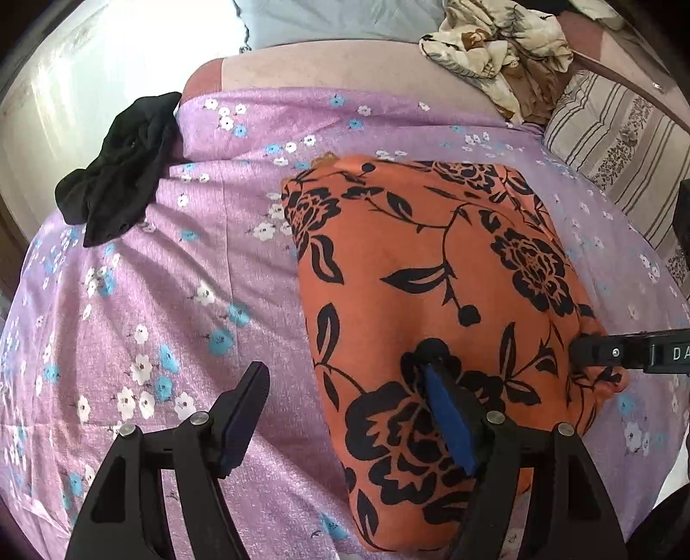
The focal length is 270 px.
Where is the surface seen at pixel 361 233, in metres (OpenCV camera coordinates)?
(0.010, -0.034, 0.142)

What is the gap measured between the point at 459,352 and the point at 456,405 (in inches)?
1.42

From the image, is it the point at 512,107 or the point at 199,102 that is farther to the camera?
the point at 512,107

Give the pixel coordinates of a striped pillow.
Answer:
(617, 142)

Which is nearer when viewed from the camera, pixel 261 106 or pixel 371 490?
pixel 371 490

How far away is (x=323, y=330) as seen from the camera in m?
0.125

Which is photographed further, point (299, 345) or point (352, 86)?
point (352, 86)

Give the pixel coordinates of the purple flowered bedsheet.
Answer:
(173, 280)

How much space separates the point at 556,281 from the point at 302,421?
18.8 cm

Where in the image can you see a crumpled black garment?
(117, 172)

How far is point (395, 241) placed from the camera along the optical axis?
0.137 meters

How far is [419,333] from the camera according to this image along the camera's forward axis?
4.49 inches

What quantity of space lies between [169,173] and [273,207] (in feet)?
0.769

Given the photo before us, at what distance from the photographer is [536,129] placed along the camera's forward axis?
1.505ft

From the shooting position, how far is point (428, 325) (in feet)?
0.379

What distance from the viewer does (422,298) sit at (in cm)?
12.1

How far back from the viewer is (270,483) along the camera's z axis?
0.119 meters

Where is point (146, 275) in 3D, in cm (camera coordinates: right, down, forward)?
(-19.8, -2.1, 21.1)

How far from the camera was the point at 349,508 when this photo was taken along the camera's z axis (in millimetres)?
105

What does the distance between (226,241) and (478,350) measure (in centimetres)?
23.4
